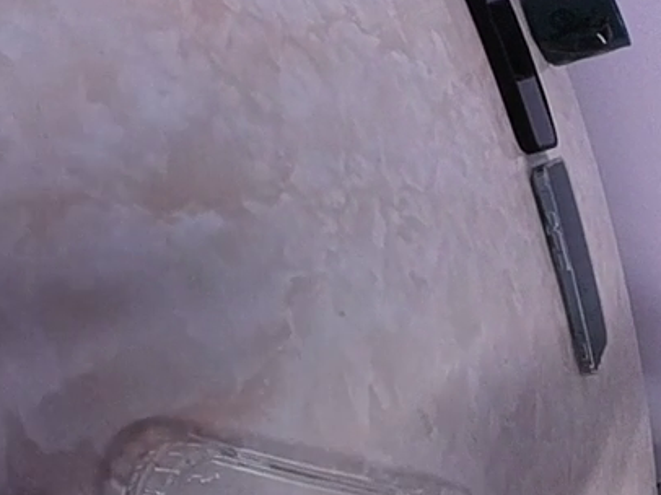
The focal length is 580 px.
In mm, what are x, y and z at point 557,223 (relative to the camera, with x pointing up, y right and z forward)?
(16, 147, 354)

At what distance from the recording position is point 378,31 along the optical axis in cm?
23.5

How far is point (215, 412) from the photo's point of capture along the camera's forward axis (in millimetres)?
125

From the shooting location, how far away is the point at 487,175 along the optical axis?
297mm

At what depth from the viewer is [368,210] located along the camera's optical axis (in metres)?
0.195

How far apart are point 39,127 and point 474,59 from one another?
28.2 centimetres

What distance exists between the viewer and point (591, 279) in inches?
15.76

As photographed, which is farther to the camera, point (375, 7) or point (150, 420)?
point (375, 7)

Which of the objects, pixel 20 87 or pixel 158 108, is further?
pixel 158 108

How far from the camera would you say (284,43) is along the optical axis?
0.178 metres

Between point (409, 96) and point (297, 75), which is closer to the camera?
point (297, 75)

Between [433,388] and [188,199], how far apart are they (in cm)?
11.8

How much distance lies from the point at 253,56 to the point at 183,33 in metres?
0.027

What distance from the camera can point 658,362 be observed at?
654mm

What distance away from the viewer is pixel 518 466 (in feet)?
0.823

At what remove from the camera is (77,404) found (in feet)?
0.326

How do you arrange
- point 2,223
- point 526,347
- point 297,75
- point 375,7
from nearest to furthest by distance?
point 2,223 → point 297,75 → point 375,7 → point 526,347

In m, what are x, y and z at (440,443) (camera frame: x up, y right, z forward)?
(-0.071, 0.040, 0.198)

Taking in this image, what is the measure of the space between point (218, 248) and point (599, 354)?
13.45 inches

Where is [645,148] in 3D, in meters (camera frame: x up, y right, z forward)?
(0.126, 0.392, 0.638)

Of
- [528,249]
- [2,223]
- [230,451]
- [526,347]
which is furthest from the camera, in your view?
[528,249]

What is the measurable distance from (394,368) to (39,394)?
0.119 metres

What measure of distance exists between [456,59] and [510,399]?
18.3 cm
